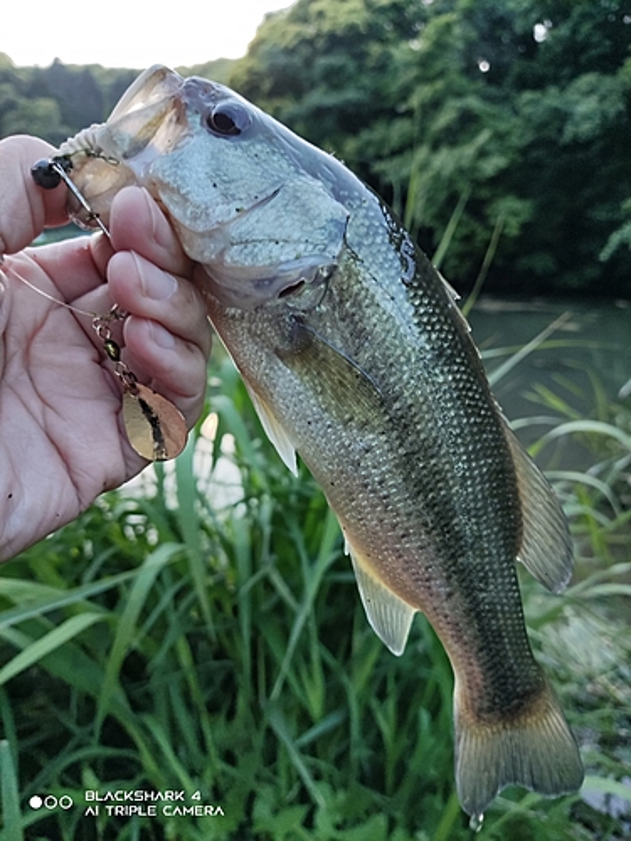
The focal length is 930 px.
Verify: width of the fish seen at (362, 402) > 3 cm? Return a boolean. True
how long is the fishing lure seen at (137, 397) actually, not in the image 9.0 cm
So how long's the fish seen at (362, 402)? 24.0 cm
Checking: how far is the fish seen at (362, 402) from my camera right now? 26.7 cm
